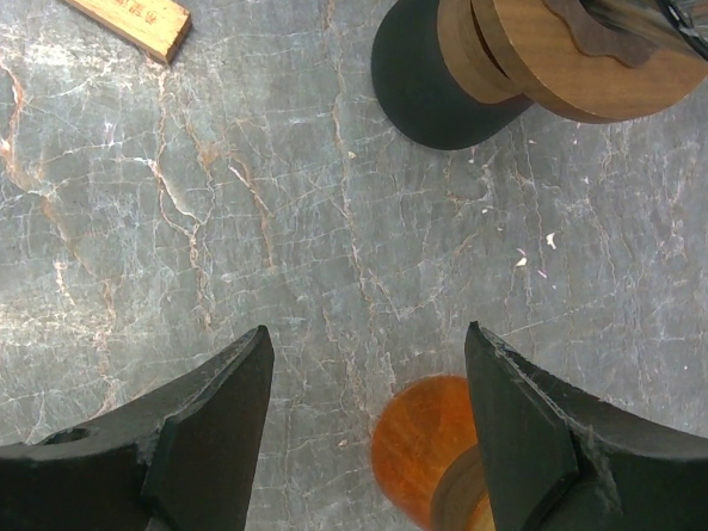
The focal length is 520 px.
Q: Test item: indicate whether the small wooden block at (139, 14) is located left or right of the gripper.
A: Left.
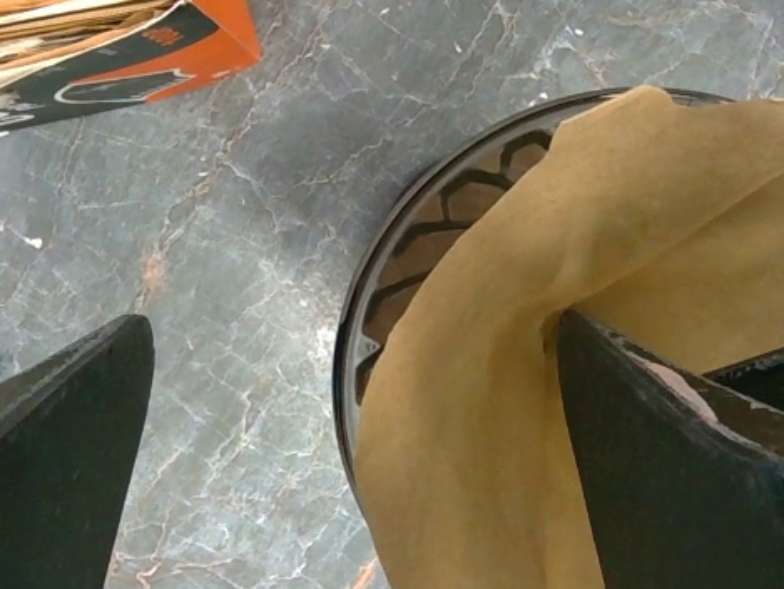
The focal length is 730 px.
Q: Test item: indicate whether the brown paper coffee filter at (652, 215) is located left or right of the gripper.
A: Right.
